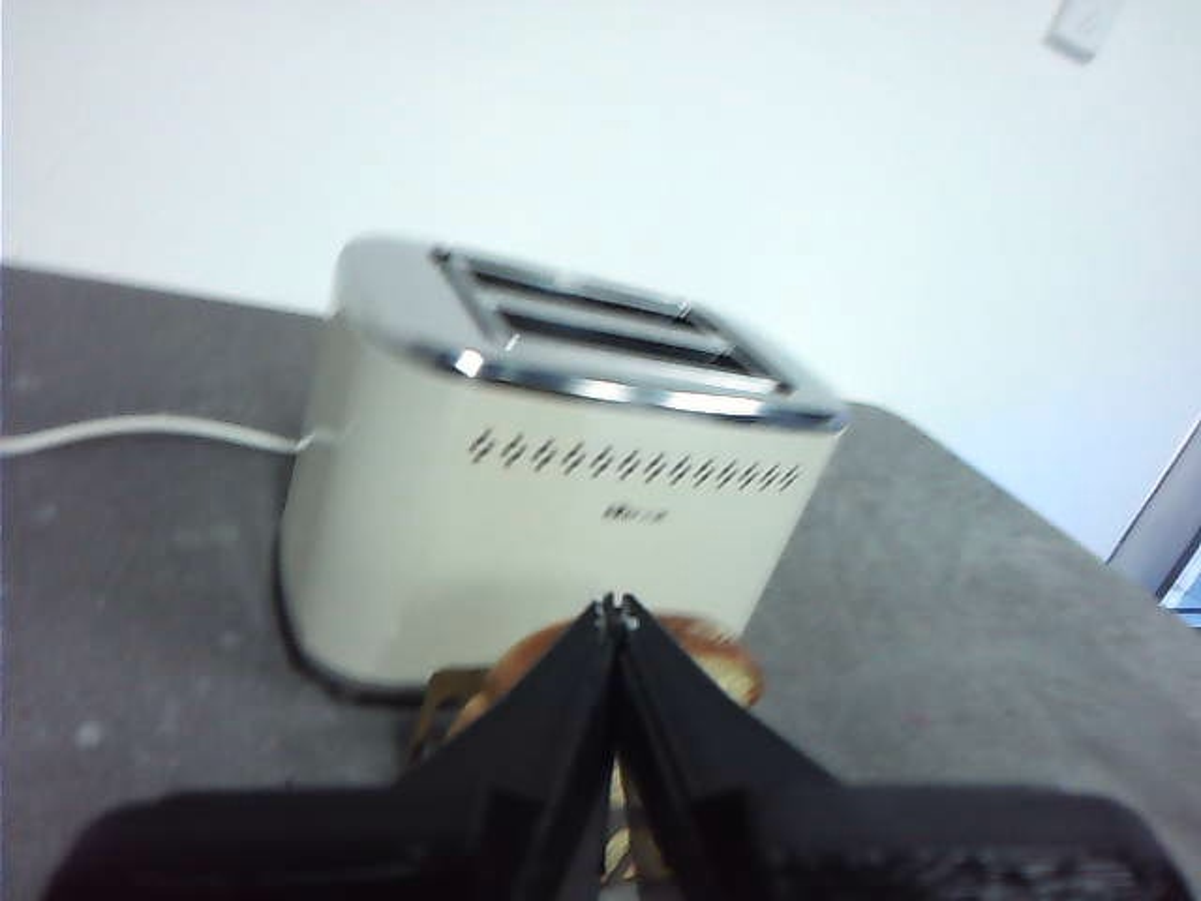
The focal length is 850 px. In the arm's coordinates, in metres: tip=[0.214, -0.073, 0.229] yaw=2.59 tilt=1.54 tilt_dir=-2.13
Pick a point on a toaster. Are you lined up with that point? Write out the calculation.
Toaster: at (539, 440)
Where the gripper would land if lowered straight down: below the picture
Offset right in the picture ≈ -0.013 m
Offset up in the picture ≈ 0.204 m
Picture right, in the arm's axes = (cos(yaw), sin(yaw)) = (cos(2.59), sin(2.59)) = (-0.852, 0.524)
Picture up, in the arm's axes = (-sin(yaw), cos(yaw)) = (-0.524, -0.852)
Move = offset right * picture right + offset up * picture up = -0.013 * (-0.852, 0.524) + 0.204 * (-0.524, -0.852) = (-0.096, -0.181) m
Goal = tip + move = (0.214, -0.073) + (-0.096, -0.181) = (0.118, -0.254) m
Distance to move = sqrt((-0.096)^2 + (-0.181)^2) = 0.205 m
Lined up (within 0.02 m)? 0.205 >= 0.02, so no
